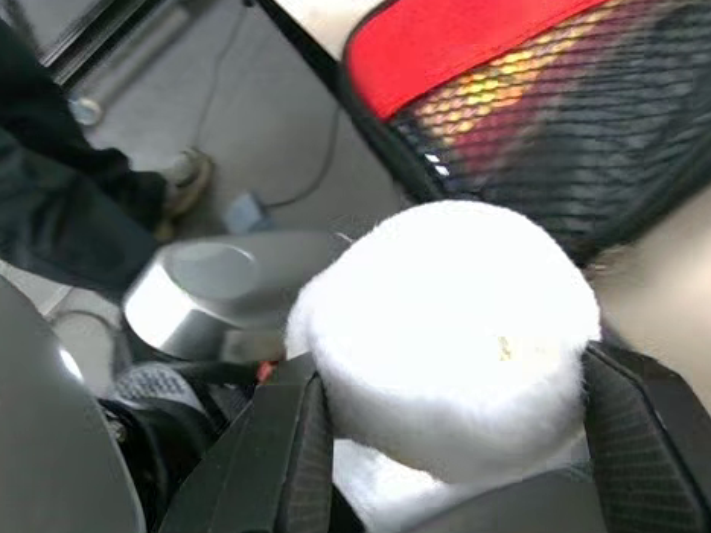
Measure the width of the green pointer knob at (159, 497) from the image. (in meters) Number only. green pointer knob not found
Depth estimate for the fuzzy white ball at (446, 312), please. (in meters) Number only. 0.089
